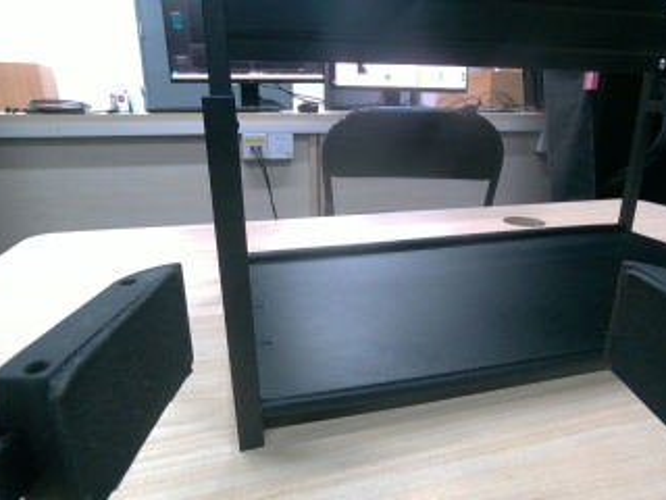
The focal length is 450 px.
Give the depth of pixel (646, 394) relative to the camera.
Answer: roughly 0.079 m
For this image, determine the depth of the chair.
Answer: roughly 1.138 m
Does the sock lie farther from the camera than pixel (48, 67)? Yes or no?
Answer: I can't spot any sock.
Between pixel (492, 388) and pixel (98, 213), which is at greater depth?
Answer: pixel (98, 213)
